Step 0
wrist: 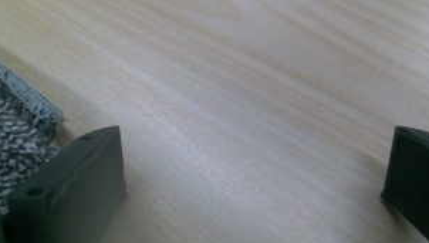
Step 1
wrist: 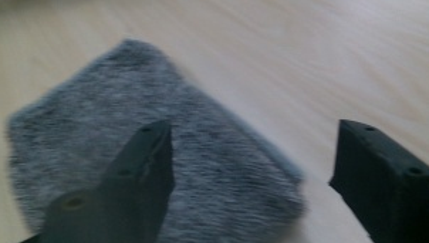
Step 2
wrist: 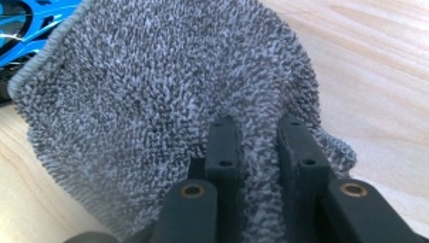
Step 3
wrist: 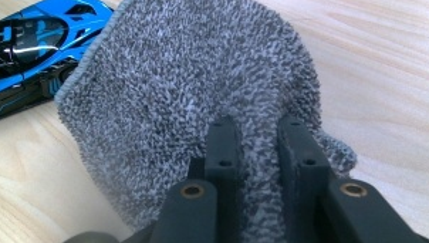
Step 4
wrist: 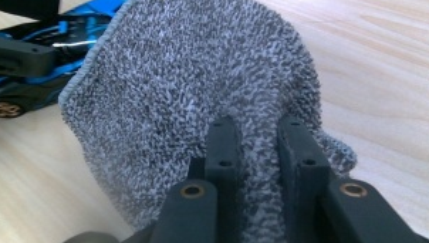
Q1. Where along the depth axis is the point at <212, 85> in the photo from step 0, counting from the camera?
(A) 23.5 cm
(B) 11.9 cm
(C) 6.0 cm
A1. (B)

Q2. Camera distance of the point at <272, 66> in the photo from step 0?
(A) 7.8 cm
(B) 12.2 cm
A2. (B)

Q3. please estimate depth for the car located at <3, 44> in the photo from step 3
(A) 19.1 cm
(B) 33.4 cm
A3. (A)

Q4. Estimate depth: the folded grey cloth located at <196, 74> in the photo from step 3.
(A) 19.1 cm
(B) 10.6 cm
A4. (B)

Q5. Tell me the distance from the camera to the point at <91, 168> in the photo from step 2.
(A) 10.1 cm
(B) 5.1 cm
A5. (A)

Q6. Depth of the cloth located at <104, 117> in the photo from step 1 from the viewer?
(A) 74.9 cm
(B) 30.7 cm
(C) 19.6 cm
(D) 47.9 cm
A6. (C)

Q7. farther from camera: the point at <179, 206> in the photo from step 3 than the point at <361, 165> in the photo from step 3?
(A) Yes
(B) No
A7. (B)

